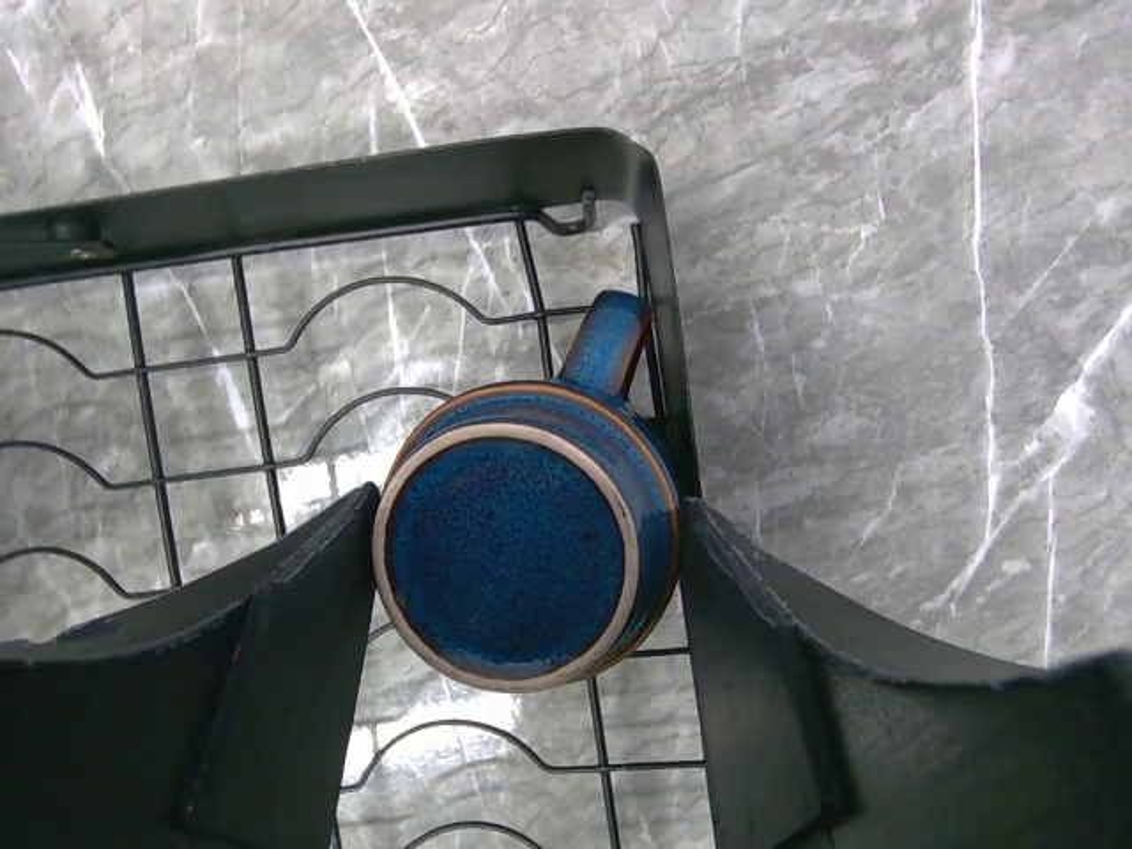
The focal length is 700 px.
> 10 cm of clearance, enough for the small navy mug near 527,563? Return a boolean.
true
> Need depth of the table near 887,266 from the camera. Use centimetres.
roughly 22.9 cm
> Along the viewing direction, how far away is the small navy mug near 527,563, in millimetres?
roughly 123 mm
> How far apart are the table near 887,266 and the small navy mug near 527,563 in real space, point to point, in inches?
roughly 6.9 in
